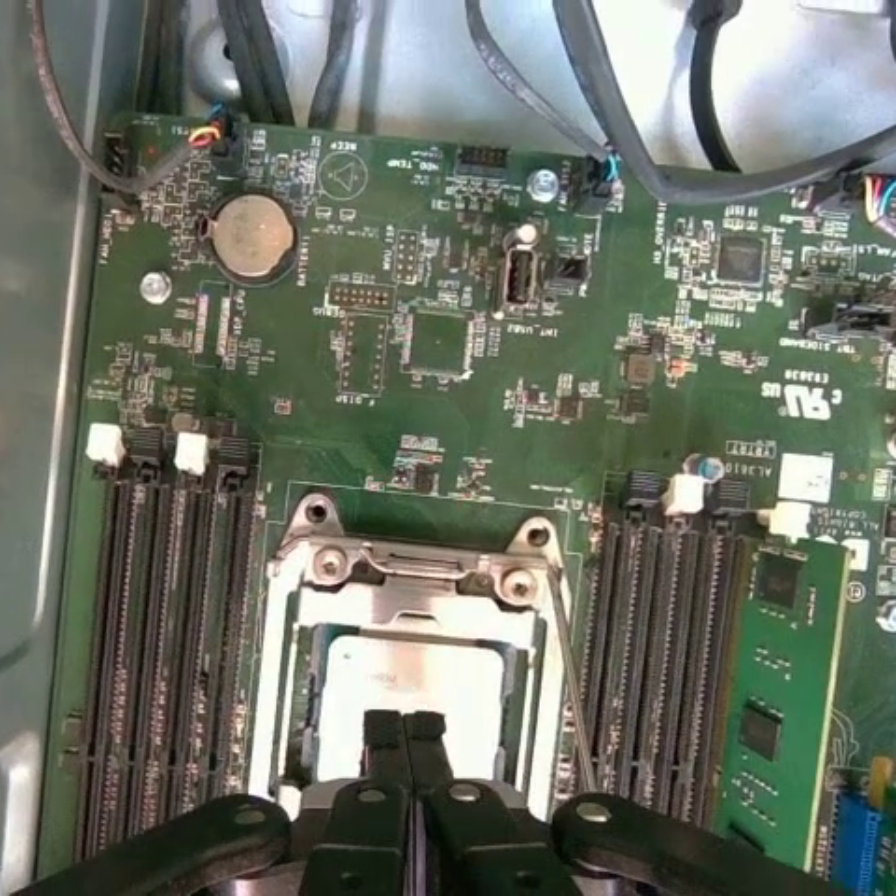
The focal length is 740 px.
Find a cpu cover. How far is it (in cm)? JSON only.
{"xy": [407, 590], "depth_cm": 18.0}
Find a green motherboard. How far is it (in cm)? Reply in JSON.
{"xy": [424, 338], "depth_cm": 18.7}
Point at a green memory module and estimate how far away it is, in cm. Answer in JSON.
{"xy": [779, 689], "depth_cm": 16.4}
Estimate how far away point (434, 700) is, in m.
0.179
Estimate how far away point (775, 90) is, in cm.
19.8
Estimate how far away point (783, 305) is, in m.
0.186
